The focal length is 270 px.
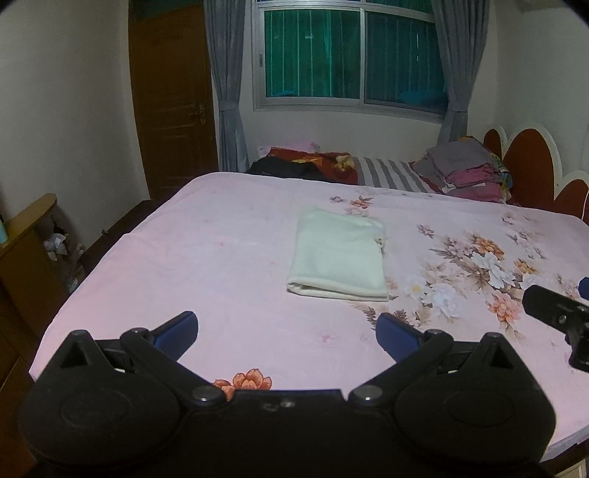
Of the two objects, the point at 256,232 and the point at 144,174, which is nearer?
the point at 256,232

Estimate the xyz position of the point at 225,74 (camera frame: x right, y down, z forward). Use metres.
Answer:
(-0.480, -1.337, 1.764)

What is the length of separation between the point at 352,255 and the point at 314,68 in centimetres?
197.4

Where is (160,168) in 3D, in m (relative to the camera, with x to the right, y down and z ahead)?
(-1.245, -0.779, 2.386)

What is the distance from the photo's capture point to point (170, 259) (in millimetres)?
547

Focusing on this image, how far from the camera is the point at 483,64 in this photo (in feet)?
4.831

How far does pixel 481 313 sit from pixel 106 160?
273.2 cm

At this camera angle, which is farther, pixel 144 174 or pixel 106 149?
pixel 144 174

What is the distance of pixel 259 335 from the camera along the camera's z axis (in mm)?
402

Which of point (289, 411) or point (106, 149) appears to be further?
point (106, 149)

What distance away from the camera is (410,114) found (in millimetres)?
1926

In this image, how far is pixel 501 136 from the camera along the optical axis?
153.1 cm

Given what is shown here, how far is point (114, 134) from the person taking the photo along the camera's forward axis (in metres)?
2.014

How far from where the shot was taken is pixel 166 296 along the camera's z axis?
461 mm

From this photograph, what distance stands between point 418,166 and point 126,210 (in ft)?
8.915

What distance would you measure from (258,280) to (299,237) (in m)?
0.160

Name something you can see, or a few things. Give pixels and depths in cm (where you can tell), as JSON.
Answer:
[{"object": "door", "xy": [173, 96], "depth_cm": 198.4}, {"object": "wooden shelf", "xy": [26, 243]}, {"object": "red headboard", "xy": [530, 162]}, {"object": "striped pillow", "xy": [390, 173], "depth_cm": 183.2}, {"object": "pink floral bed sheet", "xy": [221, 257], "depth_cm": 55.7}, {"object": "pale cream garment", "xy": [341, 256], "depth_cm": 55.7}]

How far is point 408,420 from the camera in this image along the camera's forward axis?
0.047m
